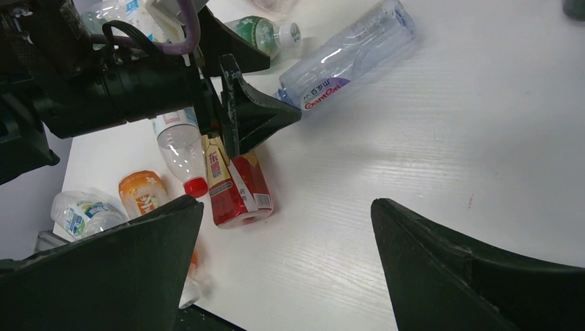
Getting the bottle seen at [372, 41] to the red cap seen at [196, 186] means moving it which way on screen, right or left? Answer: left
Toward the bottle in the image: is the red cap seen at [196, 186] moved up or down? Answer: up
